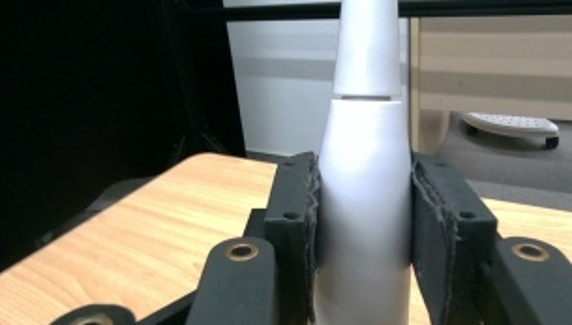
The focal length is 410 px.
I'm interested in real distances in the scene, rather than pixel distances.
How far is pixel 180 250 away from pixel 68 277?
3.71 inches

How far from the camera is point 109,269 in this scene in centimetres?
36.8

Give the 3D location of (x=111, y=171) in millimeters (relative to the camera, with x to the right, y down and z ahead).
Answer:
(-549, 30, 1352)

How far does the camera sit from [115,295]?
337 millimetres

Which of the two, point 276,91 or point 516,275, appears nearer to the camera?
point 516,275

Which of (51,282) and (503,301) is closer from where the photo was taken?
(503,301)

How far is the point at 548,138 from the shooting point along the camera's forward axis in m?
1.622

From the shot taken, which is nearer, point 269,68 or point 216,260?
point 216,260

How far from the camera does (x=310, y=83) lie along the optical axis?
1441 mm

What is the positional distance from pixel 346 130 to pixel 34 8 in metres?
1.262

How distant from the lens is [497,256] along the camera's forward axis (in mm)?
67

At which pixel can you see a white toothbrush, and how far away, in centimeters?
(364, 218), 9.1 centimeters

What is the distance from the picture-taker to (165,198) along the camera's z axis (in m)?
0.468

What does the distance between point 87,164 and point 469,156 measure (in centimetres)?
142.1

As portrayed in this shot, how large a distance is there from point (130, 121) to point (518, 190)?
53.44 inches

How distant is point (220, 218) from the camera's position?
41.5 centimetres

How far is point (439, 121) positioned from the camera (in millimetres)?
1665

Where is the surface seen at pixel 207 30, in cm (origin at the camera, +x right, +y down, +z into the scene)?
(-23.7, -40.0, 126.8)
